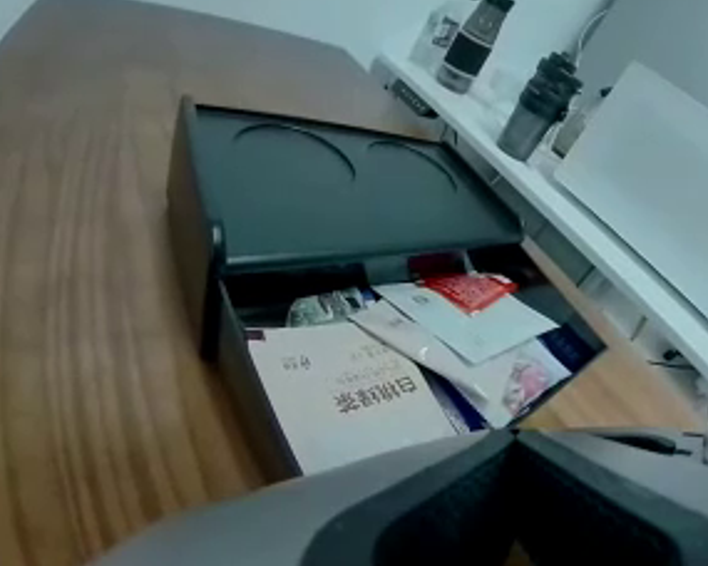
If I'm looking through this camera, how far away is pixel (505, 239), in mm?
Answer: 280 millimetres, roughly.
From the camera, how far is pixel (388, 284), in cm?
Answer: It's 25.9 centimetres away.
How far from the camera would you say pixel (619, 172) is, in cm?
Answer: Looks like 45.8 centimetres.
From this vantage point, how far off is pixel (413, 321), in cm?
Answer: I'd estimate 23.7 centimetres.
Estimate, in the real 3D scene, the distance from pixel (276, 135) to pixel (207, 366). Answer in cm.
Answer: Looks like 15.6 centimetres.
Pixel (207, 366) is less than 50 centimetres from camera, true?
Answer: yes
